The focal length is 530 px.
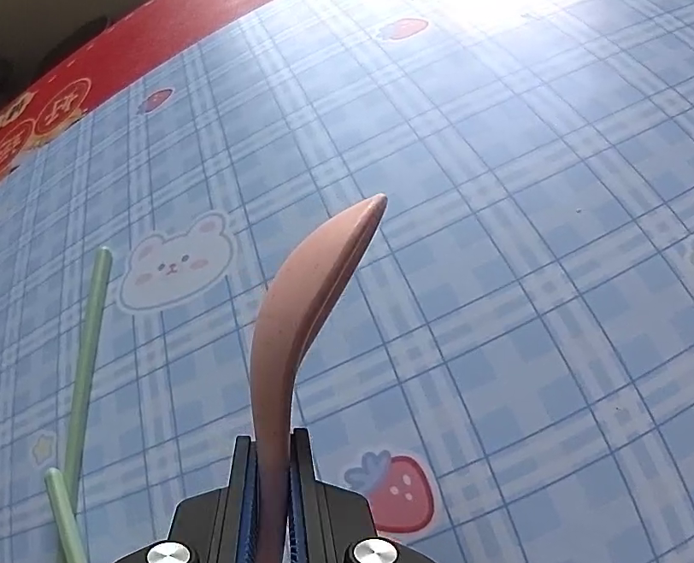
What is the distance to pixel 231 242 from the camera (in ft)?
0.77

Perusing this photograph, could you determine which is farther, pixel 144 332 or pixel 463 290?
pixel 144 332

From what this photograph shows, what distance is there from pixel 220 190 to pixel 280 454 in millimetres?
181

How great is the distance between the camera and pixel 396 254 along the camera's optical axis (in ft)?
0.65

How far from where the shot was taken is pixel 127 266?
0.25 metres

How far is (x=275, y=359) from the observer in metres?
0.10

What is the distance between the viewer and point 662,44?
210mm

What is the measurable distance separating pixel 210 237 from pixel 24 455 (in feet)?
0.46

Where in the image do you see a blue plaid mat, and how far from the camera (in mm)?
(577,272), 168 mm

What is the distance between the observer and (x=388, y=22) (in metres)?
0.29

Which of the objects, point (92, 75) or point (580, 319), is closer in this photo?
point (580, 319)

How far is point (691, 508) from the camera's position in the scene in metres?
0.12

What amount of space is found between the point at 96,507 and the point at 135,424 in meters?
0.04

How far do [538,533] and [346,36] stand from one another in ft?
0.92

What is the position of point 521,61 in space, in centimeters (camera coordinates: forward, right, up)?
(23.5, 8.8, 10.8)

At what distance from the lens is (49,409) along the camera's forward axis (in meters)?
0.22

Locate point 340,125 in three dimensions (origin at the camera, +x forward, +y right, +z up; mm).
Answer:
(252, -2, 77)

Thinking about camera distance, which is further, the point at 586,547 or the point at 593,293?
the point at 593,293
